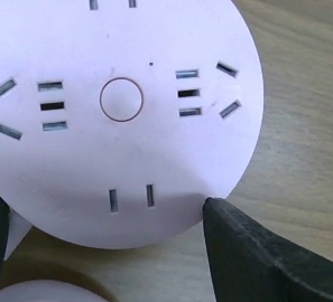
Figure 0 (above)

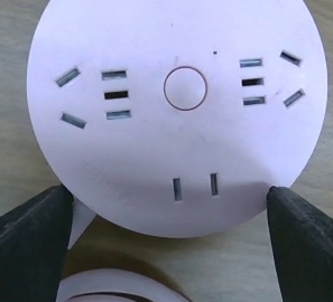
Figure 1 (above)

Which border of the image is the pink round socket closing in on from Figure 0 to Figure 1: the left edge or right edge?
right edge
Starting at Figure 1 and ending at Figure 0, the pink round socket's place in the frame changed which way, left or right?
left
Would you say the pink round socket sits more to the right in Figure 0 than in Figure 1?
no
